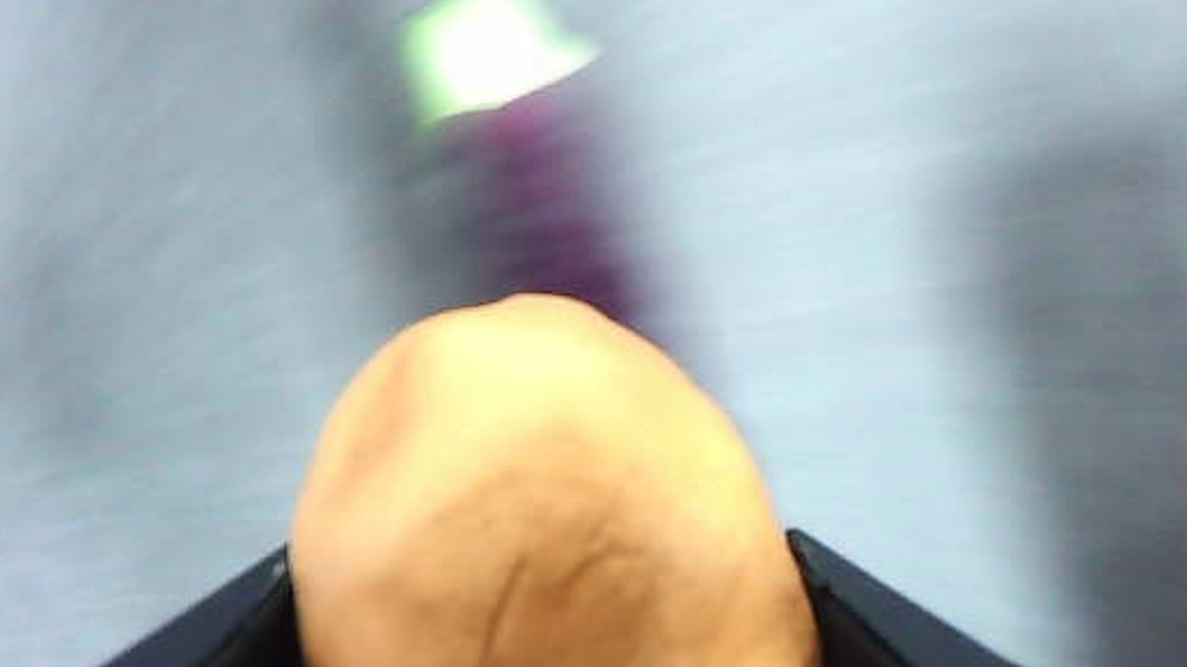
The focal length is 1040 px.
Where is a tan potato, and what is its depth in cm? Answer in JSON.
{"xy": [562, 647], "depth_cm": 9.3}
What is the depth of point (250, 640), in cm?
10.3
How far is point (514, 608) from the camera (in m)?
0.092
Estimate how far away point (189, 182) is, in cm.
23.5
